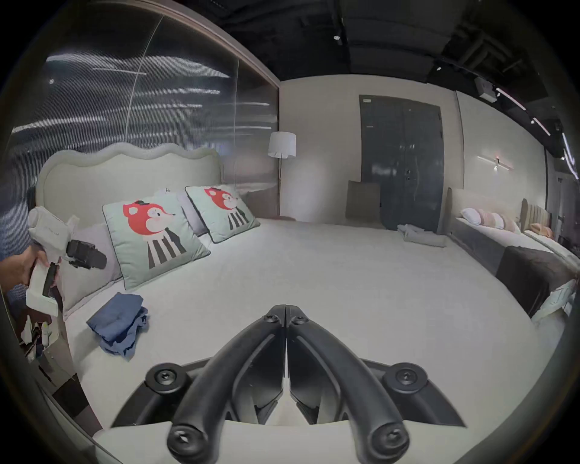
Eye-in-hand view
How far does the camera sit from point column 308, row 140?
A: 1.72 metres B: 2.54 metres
B

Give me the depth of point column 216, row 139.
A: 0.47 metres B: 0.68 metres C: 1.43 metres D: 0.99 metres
C

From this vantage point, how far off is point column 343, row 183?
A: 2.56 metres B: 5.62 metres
A

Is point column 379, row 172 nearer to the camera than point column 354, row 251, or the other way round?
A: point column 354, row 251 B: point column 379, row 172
A

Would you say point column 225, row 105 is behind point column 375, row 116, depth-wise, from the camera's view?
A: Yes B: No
B

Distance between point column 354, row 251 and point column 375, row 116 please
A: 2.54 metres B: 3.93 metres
A

